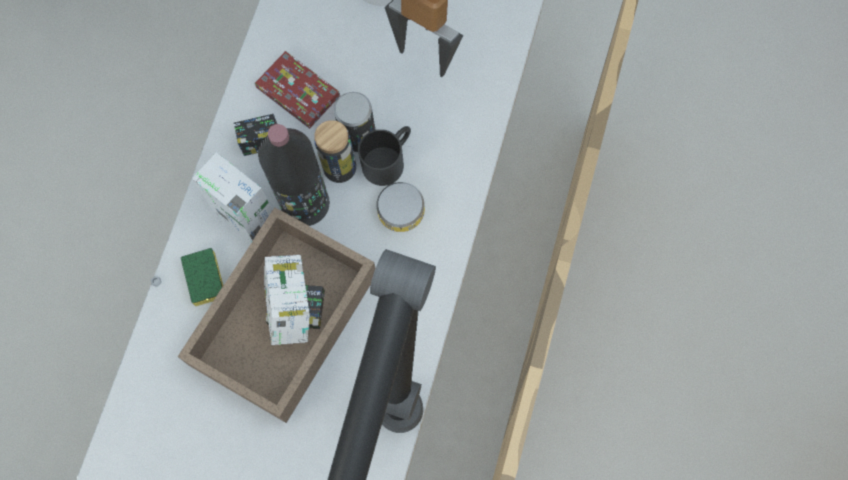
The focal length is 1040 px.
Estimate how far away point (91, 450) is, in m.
1.748
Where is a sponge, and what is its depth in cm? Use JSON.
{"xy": [202, 276], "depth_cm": 180.9}
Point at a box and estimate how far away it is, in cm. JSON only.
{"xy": [253, 132], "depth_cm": 185.6}
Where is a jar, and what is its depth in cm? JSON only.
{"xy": [335, 151], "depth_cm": 174.9}
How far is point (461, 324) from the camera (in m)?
2.583
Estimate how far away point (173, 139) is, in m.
2.759
